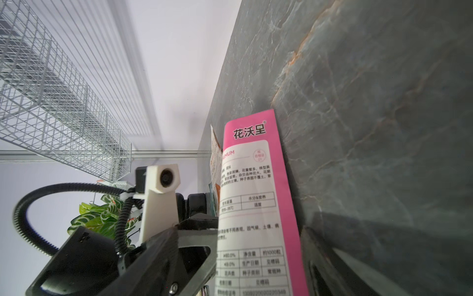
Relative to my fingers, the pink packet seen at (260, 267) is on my right.
